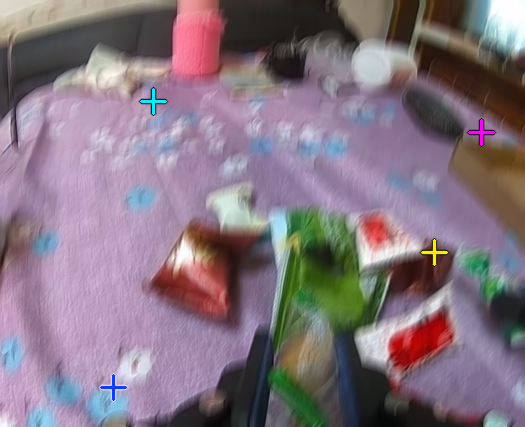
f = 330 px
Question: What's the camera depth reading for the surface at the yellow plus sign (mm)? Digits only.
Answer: 176

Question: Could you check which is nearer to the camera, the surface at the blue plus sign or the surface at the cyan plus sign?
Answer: surface at the blue plus sign

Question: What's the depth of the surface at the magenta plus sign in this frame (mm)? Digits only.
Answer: 436

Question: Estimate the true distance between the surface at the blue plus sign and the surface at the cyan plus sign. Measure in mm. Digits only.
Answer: 379

